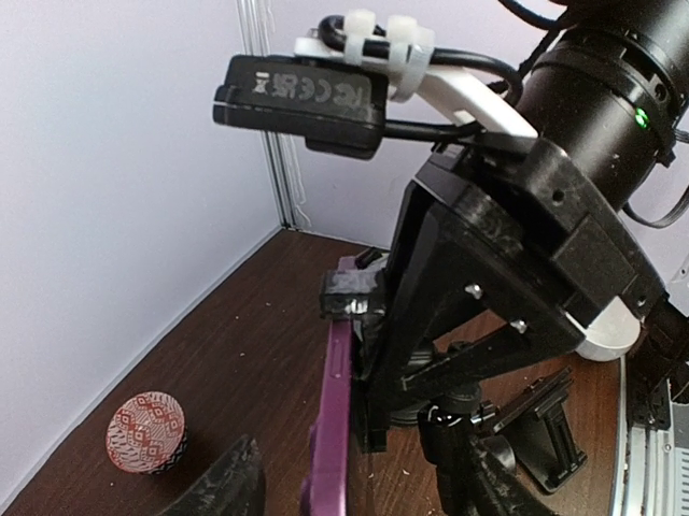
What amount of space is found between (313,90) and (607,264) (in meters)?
0.091

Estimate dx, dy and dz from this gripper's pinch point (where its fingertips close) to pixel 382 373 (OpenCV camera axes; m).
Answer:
(0.009, -0.016, 0.030)

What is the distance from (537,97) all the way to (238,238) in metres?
0.707

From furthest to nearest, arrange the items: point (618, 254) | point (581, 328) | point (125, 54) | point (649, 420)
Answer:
point (125, 54)
point (649, 420)
point (581, 328)
point (618, 254)

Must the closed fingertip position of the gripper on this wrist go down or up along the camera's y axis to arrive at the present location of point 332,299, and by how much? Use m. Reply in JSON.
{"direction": "up", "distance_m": 0.042}

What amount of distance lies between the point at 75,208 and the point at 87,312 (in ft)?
0.530

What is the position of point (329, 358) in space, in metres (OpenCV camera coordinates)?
(-0.007, 0.027, 0.106)

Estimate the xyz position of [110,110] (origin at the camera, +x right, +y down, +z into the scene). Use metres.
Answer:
(-0.363, -0.237, 0.420)

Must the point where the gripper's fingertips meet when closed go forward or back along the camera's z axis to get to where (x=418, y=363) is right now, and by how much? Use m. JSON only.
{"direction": "forward", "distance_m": 0.040}

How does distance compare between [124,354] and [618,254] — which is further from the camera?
[124,354]

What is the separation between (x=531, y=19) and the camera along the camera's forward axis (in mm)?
102

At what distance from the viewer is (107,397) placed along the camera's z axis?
0.467 metres

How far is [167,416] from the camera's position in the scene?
16.37 inches

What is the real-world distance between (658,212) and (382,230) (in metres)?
0.553

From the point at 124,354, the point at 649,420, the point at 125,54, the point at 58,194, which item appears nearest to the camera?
the point at 649,420

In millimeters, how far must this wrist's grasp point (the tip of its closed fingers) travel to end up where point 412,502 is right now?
319

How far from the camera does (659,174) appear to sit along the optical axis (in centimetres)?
43.4

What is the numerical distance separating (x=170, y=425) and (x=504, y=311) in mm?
470

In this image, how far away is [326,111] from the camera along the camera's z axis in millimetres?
94

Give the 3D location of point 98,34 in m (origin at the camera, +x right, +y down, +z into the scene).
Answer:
(-0.369, -0.339, 0.357)

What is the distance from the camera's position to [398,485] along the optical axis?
1.154ft

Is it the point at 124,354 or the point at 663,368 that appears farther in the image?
the point at 124,354

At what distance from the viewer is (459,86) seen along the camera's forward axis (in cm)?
8.6

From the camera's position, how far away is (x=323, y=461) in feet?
0.234

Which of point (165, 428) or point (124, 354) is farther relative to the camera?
point (124, 354)

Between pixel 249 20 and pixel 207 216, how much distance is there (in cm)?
40.5

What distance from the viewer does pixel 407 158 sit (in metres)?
0.646
